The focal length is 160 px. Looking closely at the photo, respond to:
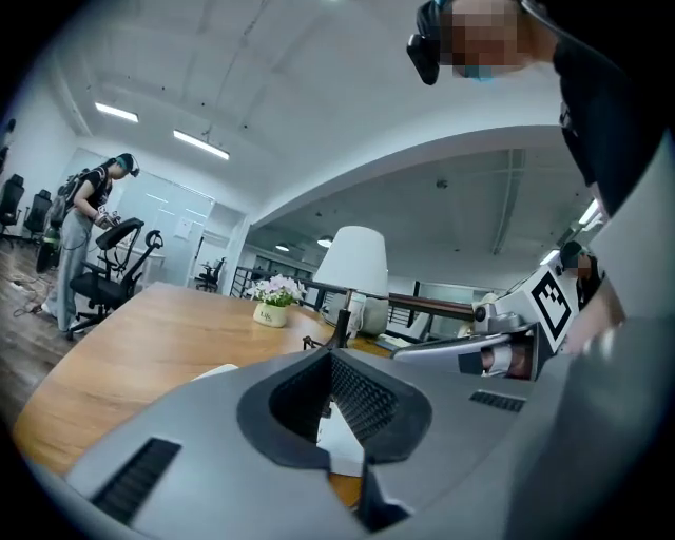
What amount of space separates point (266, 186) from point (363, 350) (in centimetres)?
448.5

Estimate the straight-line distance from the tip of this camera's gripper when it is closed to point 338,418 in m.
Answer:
0.16

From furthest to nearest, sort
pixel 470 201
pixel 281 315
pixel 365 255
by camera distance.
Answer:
pixel 470 201
pixel 281 315
pixel 365 255

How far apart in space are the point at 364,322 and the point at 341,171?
5.244 feet

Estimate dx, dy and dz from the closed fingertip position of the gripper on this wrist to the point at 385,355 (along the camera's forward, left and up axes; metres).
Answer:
(0.370, -0.162, -0.233)

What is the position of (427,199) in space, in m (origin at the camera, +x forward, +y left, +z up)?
(2.741, -1.852, 1.411)

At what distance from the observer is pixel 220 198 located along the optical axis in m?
3.09

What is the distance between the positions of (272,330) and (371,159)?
156.2 cm

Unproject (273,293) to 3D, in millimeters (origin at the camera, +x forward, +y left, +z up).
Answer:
(506, 202, -77)

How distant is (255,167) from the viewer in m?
3.32

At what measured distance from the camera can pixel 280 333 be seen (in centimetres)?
48.3

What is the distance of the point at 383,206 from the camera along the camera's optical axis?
337.7cm

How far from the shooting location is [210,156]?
2590 millimetres

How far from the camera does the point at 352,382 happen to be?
0.08 metres

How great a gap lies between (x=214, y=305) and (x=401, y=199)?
3.49m

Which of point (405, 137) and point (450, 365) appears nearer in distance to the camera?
point (450, 365)

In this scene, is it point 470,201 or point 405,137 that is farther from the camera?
point 470,201

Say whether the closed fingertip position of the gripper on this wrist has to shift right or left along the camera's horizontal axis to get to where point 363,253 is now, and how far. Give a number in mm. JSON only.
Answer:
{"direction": "right", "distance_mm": 61}

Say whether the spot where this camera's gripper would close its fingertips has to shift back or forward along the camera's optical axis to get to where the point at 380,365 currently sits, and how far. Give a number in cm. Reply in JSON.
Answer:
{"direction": "back", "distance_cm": 3.1}

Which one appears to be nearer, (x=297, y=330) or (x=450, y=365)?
(x=450, y=365)

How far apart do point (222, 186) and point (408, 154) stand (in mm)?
3948

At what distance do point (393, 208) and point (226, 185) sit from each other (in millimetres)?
3988

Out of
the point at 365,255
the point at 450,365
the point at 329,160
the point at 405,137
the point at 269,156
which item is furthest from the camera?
the point at 269,156

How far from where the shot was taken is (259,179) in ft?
11.67

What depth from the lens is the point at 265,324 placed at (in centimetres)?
52.6

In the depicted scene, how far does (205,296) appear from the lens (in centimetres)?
63.8

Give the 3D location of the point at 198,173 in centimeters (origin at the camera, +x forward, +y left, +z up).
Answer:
(259.3, 306.7, 220.3)
